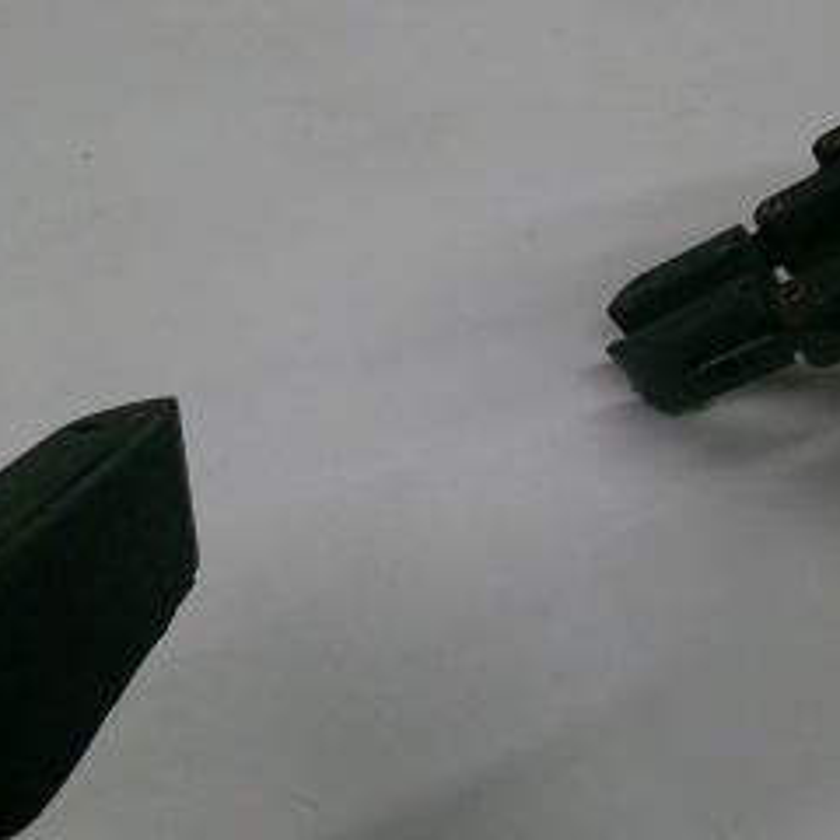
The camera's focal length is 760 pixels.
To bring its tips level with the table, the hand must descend 0.068 m.
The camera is 0.157 m above the table.
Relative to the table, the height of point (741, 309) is 0.039 m.
